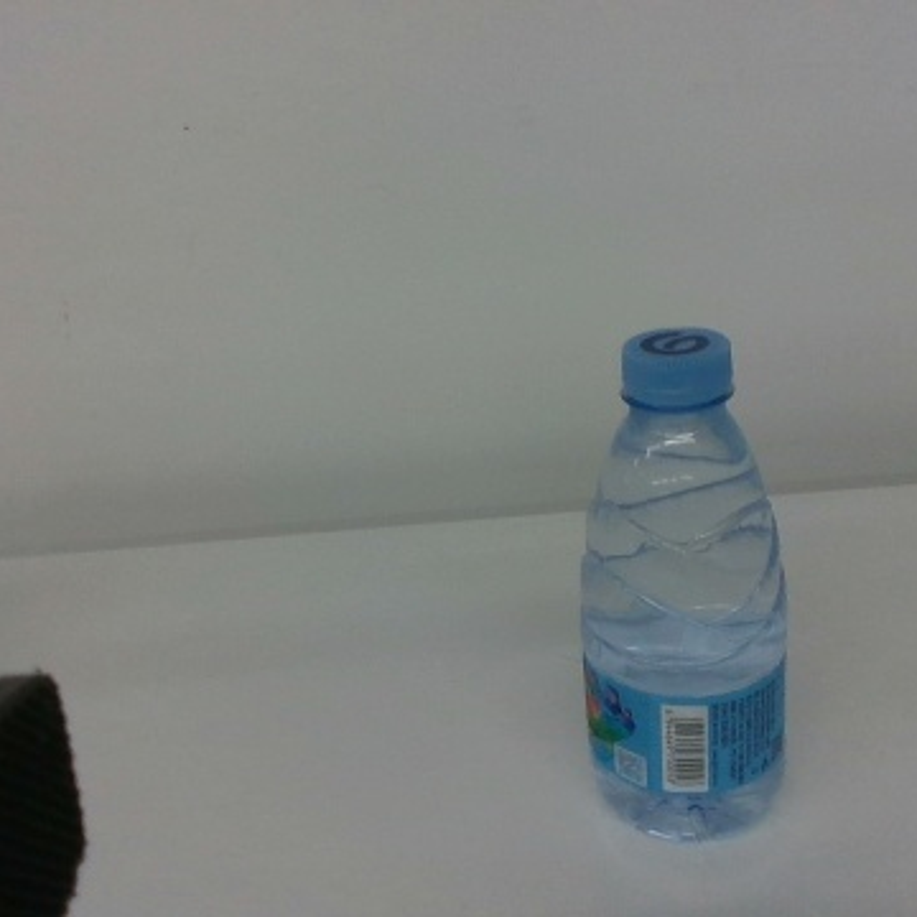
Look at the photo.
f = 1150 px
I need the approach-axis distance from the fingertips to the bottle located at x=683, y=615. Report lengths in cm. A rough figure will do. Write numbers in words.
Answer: twenty centimetres
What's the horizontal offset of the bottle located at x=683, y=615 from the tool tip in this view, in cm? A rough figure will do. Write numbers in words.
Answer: five centimetres right
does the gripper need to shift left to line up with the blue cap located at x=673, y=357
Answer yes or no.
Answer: no
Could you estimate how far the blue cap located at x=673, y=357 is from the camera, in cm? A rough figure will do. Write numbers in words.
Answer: thirty-one centimetres
